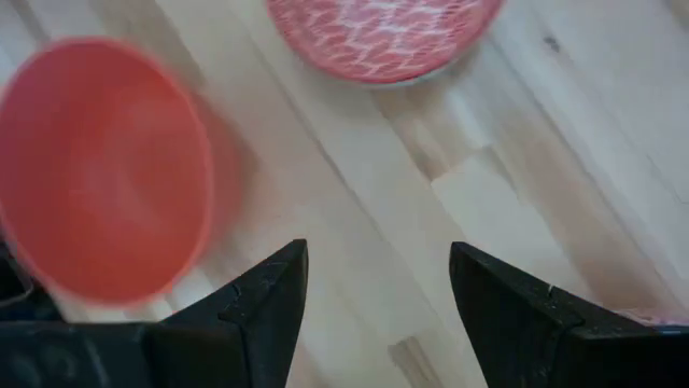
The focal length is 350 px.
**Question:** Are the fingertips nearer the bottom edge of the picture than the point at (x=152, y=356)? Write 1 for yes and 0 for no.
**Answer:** 0

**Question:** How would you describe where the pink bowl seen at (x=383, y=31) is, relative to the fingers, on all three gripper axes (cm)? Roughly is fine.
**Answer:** 1 to the right / 8 up / 14 forward

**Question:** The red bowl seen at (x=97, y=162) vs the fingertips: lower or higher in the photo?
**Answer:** higher

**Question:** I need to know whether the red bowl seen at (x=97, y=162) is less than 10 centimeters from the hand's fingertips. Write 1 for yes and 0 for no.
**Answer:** 0

